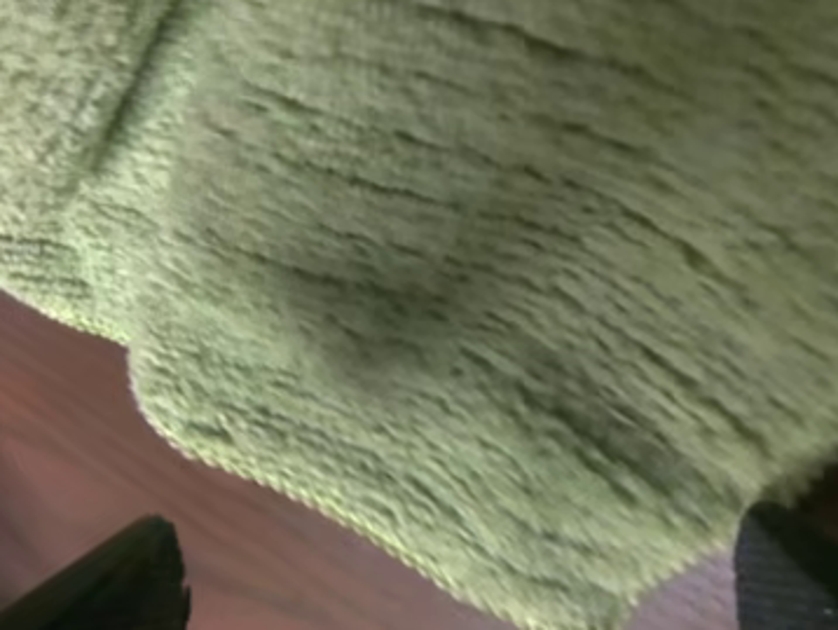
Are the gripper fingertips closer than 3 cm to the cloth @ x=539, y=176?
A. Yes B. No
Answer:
B.
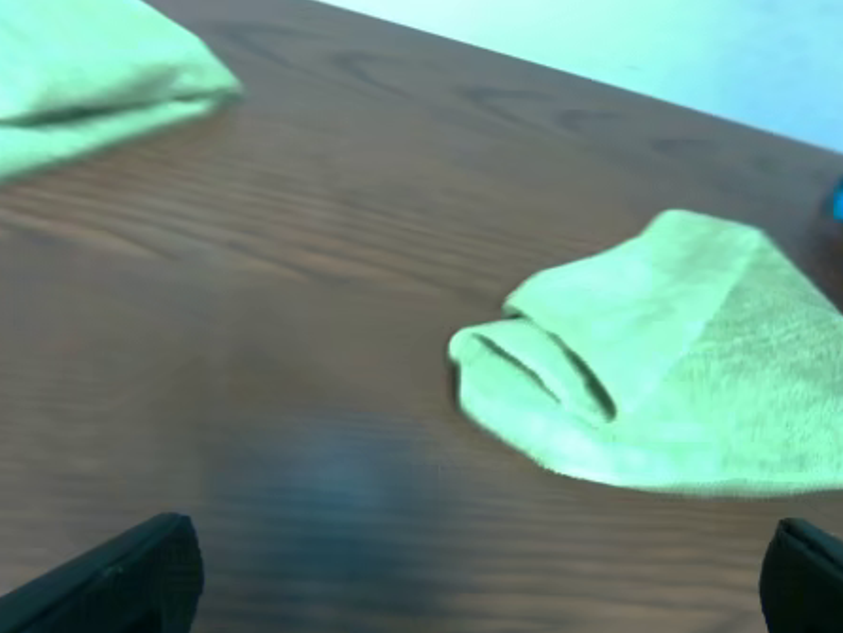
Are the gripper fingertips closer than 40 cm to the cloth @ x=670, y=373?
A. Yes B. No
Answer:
A.
